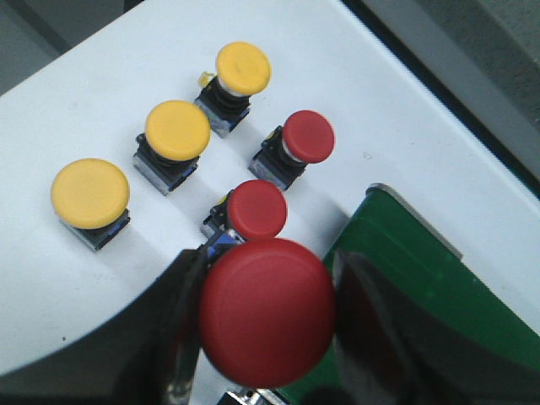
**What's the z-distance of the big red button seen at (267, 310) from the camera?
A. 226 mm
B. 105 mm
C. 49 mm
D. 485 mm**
B.

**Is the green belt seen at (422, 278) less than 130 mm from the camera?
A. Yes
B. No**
B.

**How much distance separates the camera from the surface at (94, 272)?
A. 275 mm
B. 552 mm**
A.

